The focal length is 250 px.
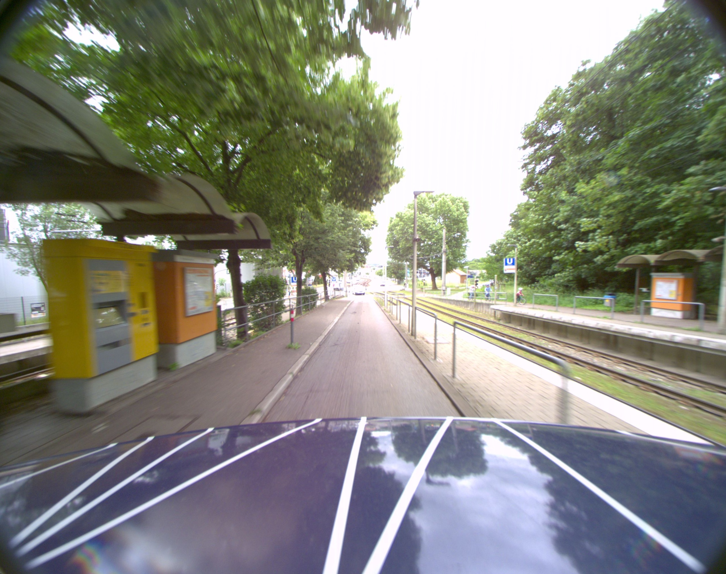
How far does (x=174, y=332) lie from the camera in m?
4.18

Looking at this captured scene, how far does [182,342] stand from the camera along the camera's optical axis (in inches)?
171

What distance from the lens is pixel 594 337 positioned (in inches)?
399

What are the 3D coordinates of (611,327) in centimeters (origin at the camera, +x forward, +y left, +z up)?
(1041, -1010, -154)

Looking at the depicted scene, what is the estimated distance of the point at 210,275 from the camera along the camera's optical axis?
5.16m

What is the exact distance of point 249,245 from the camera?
5.10 metres

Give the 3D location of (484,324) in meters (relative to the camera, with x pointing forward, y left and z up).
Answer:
(17.88, -8.42, -2.43)

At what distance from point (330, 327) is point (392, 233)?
160ft

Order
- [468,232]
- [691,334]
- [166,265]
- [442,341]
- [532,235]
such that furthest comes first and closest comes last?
[468,232]
[532,235]
[691,334]
[442,341]
[166,265]

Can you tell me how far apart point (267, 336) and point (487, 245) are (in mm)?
25417

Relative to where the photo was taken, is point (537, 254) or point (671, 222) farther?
point (537, 254)

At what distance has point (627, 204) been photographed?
14354mm

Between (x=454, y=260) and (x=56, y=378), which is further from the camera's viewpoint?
(x=454, y=260)

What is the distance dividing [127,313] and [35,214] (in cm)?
154

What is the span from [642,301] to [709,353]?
8752mm

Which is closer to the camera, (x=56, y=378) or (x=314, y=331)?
(x=56, y=378)

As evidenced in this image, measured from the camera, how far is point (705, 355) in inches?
265

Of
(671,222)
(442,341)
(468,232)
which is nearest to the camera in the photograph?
(442,341)

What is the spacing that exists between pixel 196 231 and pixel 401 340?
20.4ft

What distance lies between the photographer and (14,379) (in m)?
11.8

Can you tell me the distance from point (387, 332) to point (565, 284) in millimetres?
16330

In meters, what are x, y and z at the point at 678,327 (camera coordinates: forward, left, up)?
(10.19, -12.56, -1.50)

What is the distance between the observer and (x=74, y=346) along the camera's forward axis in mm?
2757
